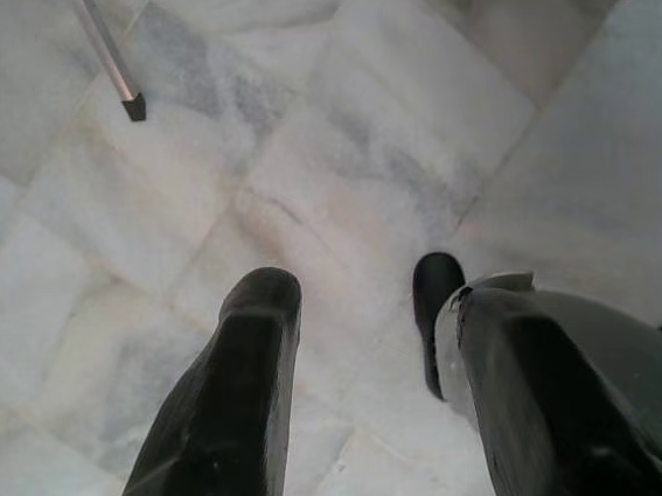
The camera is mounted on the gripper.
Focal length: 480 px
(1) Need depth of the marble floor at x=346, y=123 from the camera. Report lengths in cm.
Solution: 64.9 cm.
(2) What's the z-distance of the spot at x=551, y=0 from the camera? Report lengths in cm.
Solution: 63.1 cm.
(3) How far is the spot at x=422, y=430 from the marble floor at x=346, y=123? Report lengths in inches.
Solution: 17.1 in.
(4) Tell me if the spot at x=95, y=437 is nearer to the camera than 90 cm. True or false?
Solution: True.
